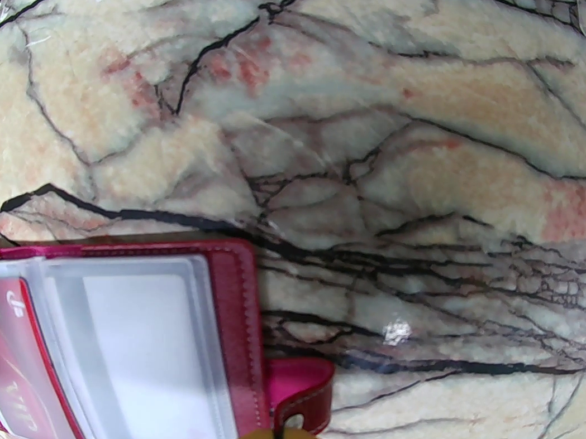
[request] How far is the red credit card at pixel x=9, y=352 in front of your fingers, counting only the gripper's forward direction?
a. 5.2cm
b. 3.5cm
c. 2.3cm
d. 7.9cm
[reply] c
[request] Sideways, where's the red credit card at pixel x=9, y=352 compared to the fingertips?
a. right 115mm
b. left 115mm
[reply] b
